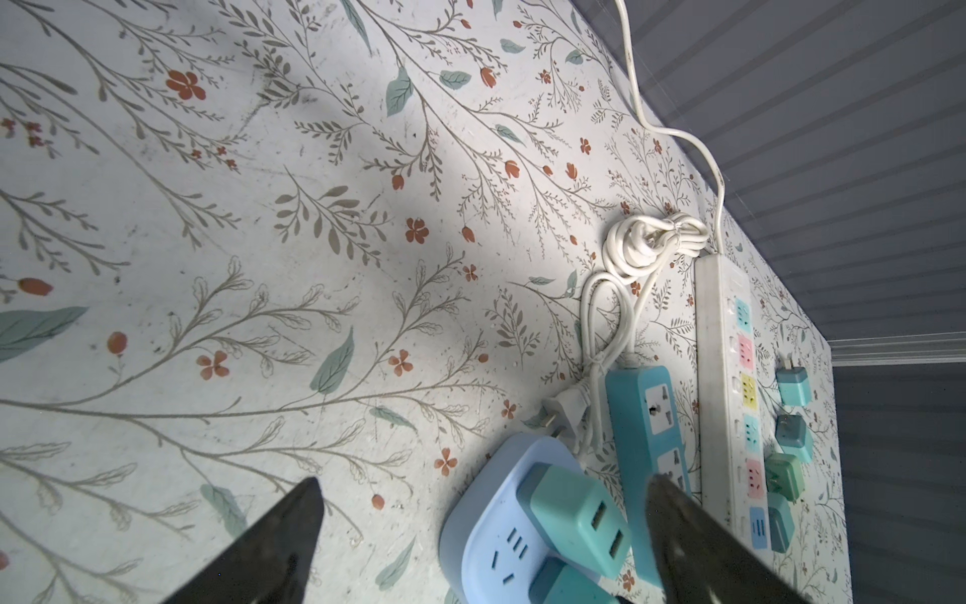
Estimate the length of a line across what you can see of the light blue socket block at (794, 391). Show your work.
Physical size: about 5.0 cm
Edge pixels: (790, 369), (798, 405)
Apparent size = sqrt((798 - 790)^2 + (405 - 369)^2) = 37 px
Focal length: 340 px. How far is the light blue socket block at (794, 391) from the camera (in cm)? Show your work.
Distance from the camera = focal length * physical size / apparent size = 340 * 5.0 / 37 = 45.9 cm
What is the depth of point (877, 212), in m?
0.485
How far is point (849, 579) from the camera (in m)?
0.523
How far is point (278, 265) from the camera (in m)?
0.174
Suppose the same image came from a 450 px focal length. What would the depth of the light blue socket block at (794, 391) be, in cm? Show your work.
Distance from the camera = focal length * physical size / apparent size = 450 * 5.0 / 37 = 60.8 cm
